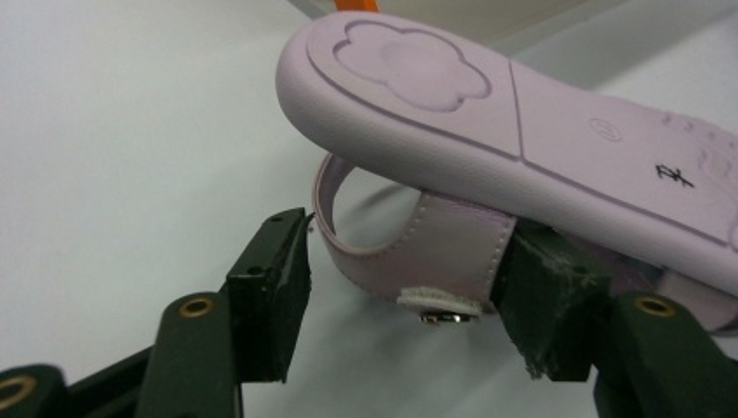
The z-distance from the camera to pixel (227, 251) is 14.3 cm.
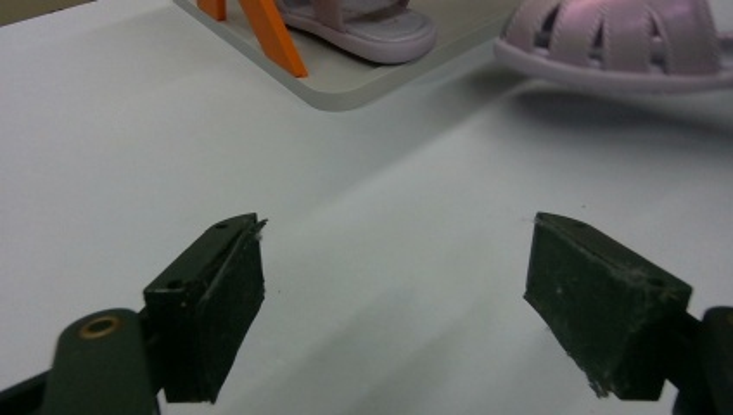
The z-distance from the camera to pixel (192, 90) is 23.4 cm.
